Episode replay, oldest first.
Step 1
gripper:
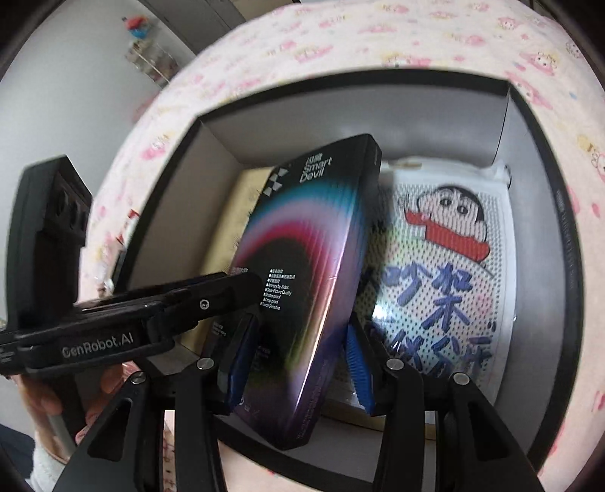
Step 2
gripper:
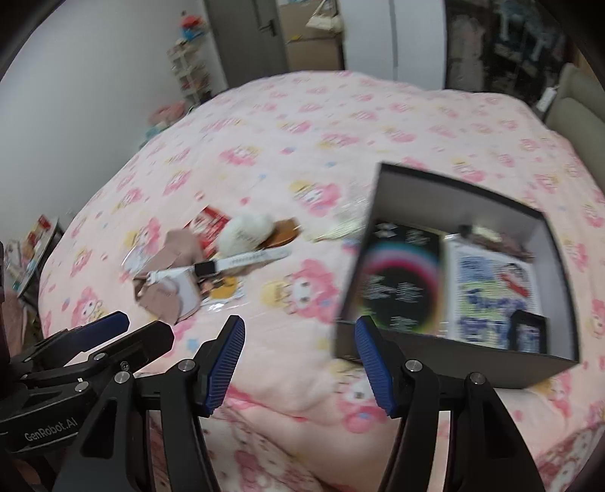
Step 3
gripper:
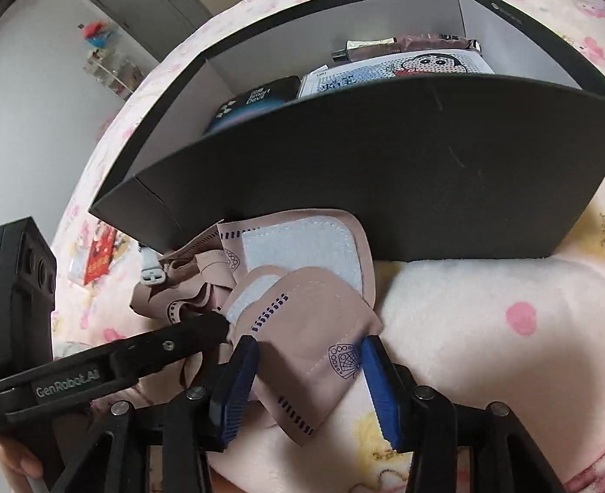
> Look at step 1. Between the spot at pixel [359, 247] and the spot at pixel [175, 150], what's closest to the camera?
the spot at pixel [359, 247]
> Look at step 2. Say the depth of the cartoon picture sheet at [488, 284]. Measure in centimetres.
22.7 centimetres
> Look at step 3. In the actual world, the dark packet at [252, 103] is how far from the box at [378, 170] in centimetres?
19.4 centimetres
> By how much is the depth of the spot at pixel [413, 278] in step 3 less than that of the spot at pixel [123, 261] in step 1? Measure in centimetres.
3.9 centimetres
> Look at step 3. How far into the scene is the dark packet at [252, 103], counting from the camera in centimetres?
23.1 centimetres
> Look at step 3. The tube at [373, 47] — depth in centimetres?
19.8 centimetres
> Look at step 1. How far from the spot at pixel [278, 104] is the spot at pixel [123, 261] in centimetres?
19.4 centimetres
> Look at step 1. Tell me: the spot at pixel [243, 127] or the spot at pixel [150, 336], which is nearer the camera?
the spot at pixel [150, 336]
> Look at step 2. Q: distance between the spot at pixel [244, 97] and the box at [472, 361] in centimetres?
108.0 centimetres
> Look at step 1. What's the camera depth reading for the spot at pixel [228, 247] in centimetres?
22.4 centimetres
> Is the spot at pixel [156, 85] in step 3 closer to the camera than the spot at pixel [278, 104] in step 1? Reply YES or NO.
NO
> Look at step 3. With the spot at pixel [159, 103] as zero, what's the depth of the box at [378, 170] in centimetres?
-10.7 centimetres
